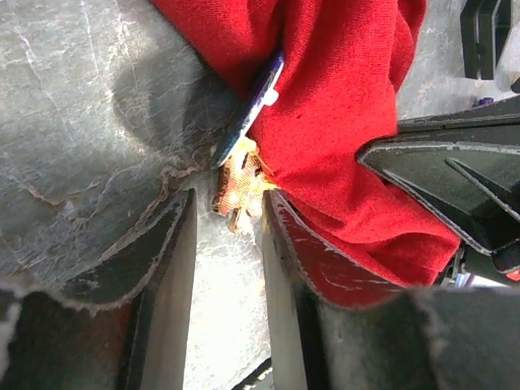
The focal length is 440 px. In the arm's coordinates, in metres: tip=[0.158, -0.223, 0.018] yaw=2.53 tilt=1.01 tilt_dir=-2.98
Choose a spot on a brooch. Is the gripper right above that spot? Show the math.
Brooch: at (245, 182)
Where the gripper would land: (202, 194)
Offset right in the picture ≈ 0.014 m
Offset up in the picture ≈ 0.003 m
Picture right, in the arm's axes = (cos(yaw), sin(yaw)) = (cos(2.53), sin(2.53)) = (-0.819, 0.574)
Picture up, in the arm's axes = (-sin(yaw), cos(yaw)) = (-0.574, -0.819)
Move = offset right · picture right + offset up · picture up = 0.014 · (-0.819, 0.574) + 0.003 · (-0.574, -0.819) = (-0.013, 0.006) m
New position = tip + move = (0.158, -0.223) + (-0.013, 0.006) = (0.145, -0.217) m
Distance to move = √((-0.013)² + 0.006²) = 0.014 m
Lined up (within 0.02 m)? 0.014 < 0.02, so yes
